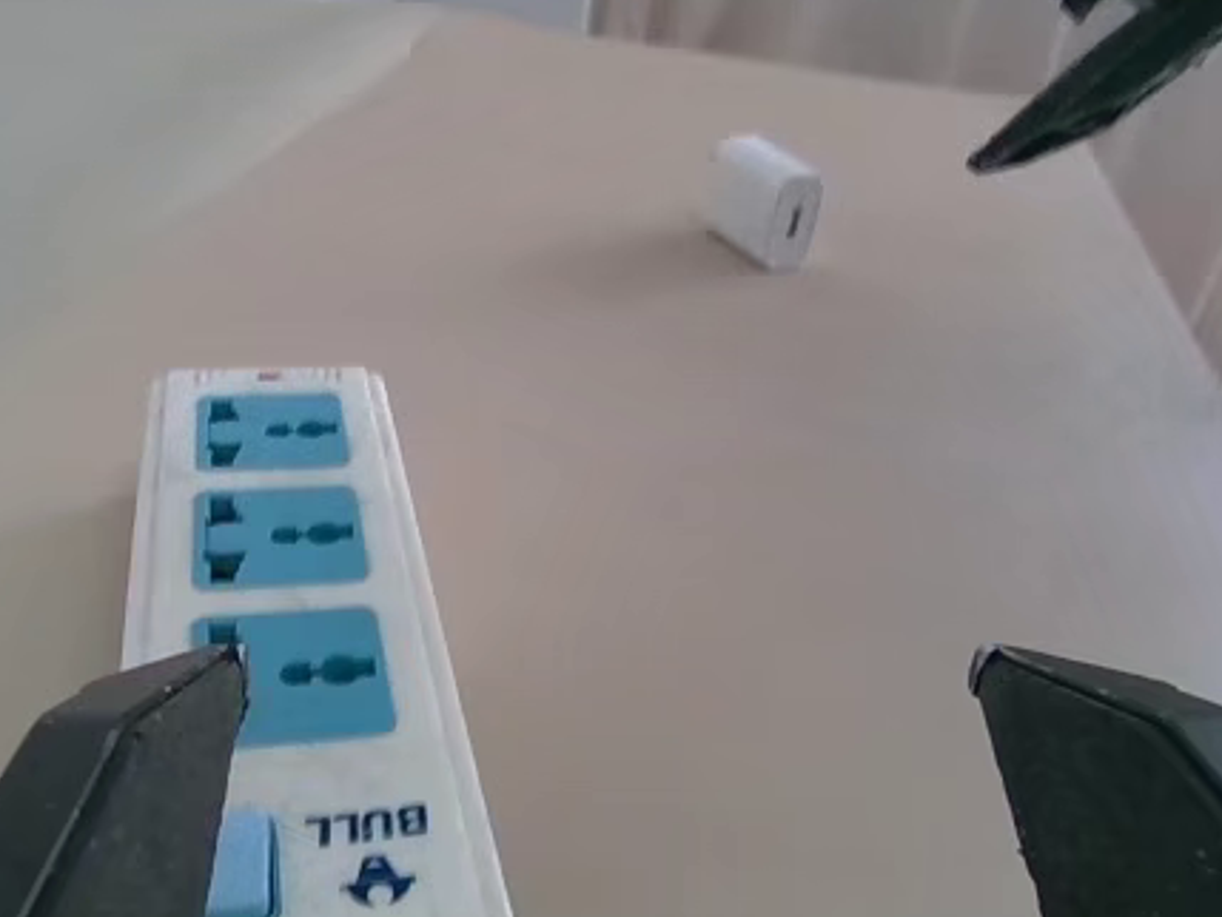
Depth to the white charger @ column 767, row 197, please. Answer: 41.7 centimeters.
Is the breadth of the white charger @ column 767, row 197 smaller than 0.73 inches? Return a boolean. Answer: false
